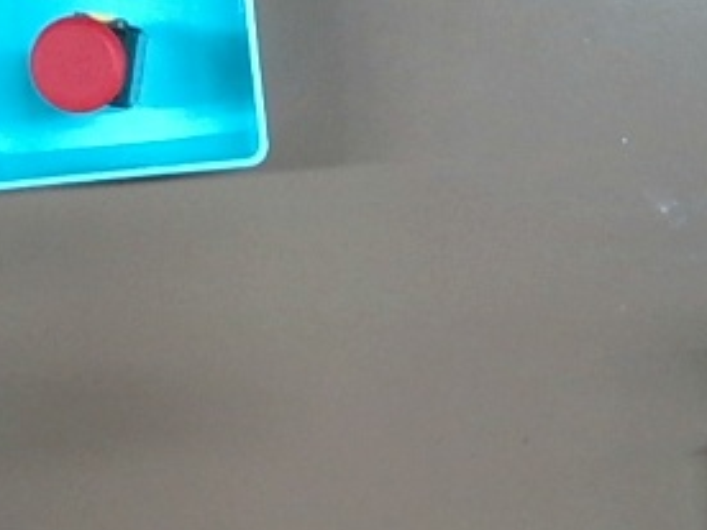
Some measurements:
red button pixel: 80,65
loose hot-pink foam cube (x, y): not in the image
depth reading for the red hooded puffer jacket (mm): red hooded puffer jacket not found
